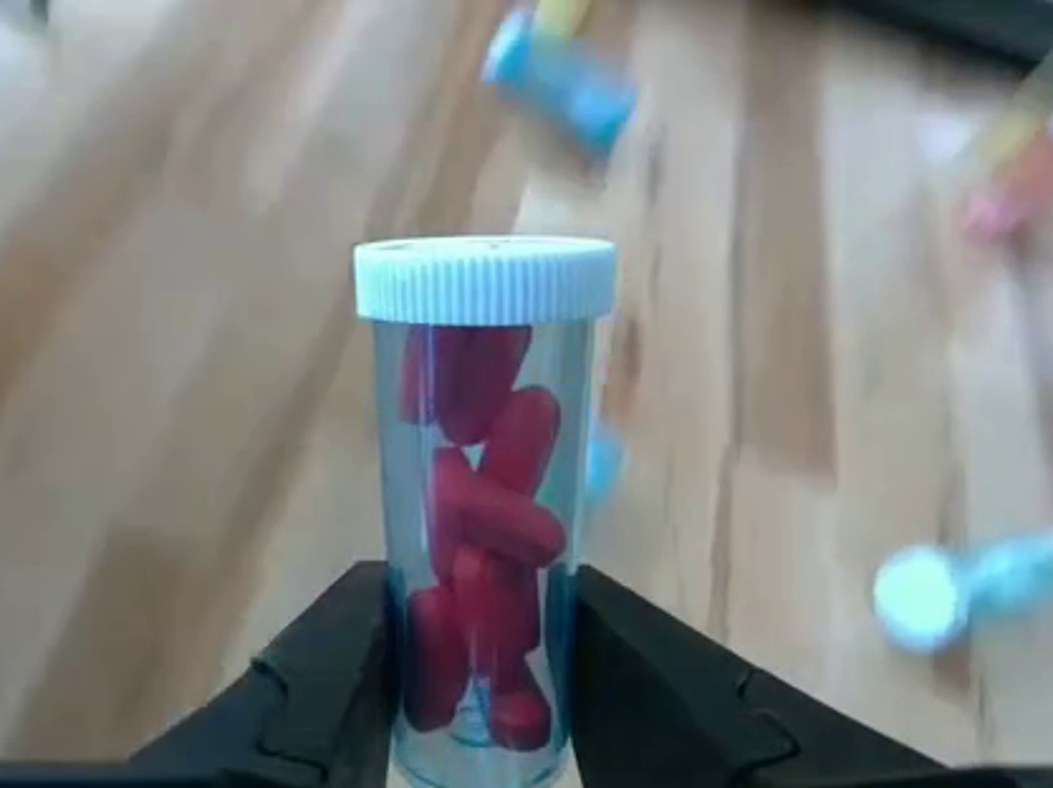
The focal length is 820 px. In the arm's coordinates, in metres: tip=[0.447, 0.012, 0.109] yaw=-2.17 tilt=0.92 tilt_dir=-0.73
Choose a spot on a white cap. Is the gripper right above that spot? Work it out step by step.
White cap: at (486, 281)
Spot straight below the gripper: (490, 603)
Error right in the image ≈ -0.010 m
Error up in the image ≈ 0.013 m
Image right, in the arm's axes = (cos(yaw), sin(yaw)) = (cos(-2.17), sin(-2.17)) = (-0.564, -0.826)
Image up, in the arm's axes = (-sin(yaw), cos(yaw)) = (0.826, -0.564)
Move = error right * image right + error up * image up = -0.010 * (-0.564, -0.826) + 0.013 * (0.826, -0.564) = (0.016, 0.001) m
Goal = tip + move = (0.447, 0.012) + (0.016, 0.001) = (0.463, 0.013) m
Length of the move = sqrt(0.016^2 + 0.001^2) = 0.016 m
Lined up (within 0.02 m)? 0.016 < 0.02, so yes
